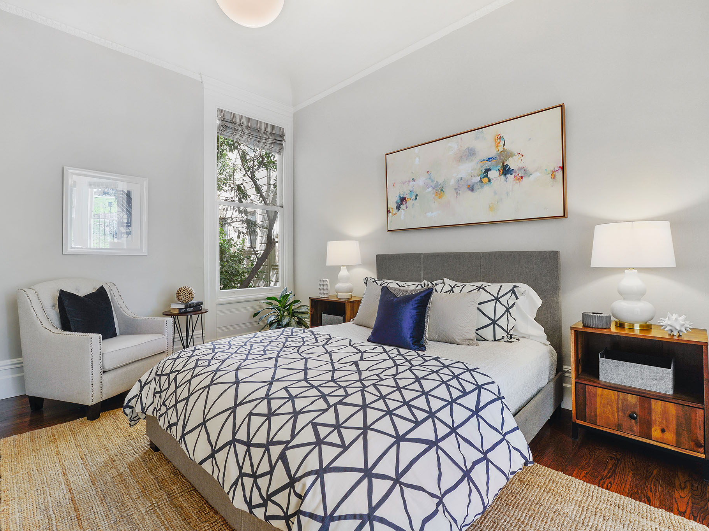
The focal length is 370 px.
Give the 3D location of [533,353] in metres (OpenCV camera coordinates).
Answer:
(1.02, 0.51, 2.15)

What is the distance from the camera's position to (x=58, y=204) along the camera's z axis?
2.97m

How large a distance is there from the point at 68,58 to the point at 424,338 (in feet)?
12.0

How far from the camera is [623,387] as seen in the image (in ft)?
6.56

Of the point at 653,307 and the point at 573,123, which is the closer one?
the point at 653,307

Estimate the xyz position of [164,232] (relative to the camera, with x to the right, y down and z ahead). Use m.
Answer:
(-1.87, -0.32, 3.59)

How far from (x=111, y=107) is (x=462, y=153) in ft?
10.2

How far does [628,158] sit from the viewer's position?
7.64 ft

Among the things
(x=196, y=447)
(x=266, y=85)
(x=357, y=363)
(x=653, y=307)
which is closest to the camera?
(x=196, y=447)

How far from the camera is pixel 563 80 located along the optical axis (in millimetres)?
2557

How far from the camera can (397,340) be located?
2.11 meters

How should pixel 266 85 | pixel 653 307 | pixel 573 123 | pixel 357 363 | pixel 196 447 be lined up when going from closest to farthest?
pixel 196 447 < pixel 357 363 < pixel 653 307 < pixel 573 123 < pixel 266 85

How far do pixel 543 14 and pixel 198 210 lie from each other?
3412 mm

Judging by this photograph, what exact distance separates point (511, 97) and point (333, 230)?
2.17 metres

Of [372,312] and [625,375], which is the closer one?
[625,375]

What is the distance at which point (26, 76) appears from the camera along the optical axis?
2.84 m

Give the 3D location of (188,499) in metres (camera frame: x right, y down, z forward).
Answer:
(-0.73, 1.02, 1.59)

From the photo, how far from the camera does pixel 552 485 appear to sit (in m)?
1.72

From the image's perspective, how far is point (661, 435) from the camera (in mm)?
1874

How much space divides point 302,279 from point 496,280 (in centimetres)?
246

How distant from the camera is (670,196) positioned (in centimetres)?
220

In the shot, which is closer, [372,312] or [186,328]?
[372,312]

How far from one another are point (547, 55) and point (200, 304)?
11.5 ft
